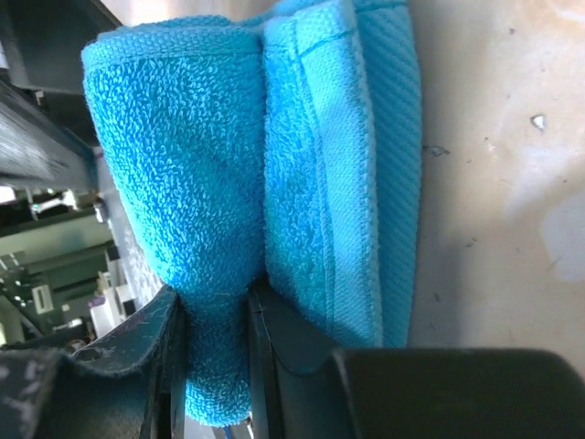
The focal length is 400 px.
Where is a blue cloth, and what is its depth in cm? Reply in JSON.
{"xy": [192, 127], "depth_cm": 9.5}
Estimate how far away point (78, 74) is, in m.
0.170
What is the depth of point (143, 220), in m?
0.107
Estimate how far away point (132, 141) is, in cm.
9.6
